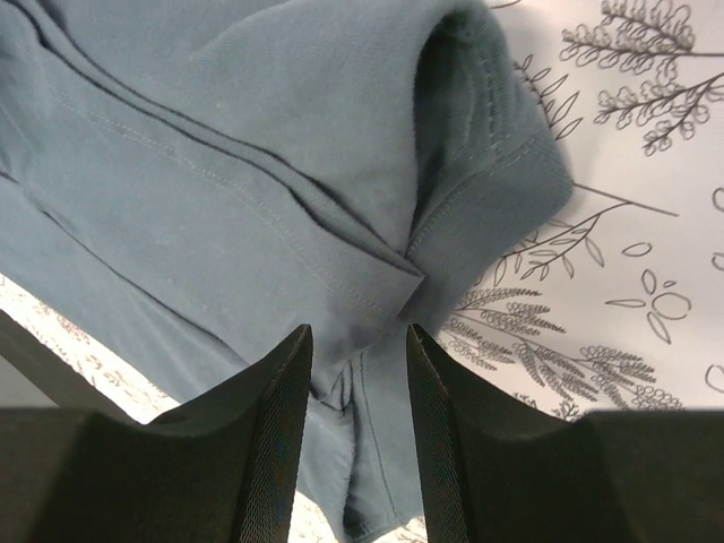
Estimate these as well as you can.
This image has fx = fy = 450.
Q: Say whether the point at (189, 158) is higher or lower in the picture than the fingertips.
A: higher
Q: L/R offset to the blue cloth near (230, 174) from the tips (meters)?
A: left by 0.043
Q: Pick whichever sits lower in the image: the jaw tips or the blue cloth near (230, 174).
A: the jaw tips
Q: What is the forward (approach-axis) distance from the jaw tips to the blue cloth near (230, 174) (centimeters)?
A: 4.1
